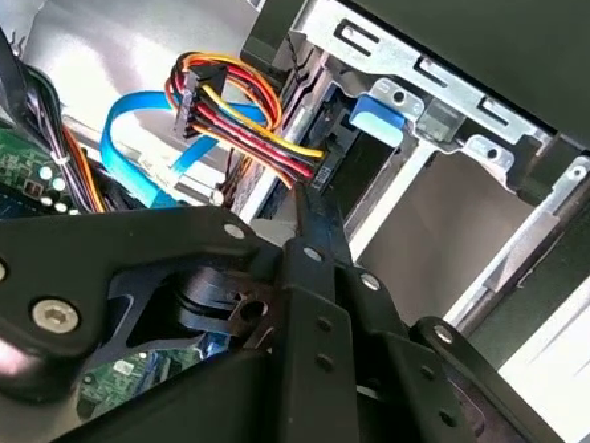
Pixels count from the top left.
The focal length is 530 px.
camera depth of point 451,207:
26.4 cm
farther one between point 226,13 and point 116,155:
Point 226,13
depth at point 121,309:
9.6 cm
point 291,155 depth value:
16.7 cm
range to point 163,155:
27.9 cm
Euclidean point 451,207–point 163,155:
15.0 cm
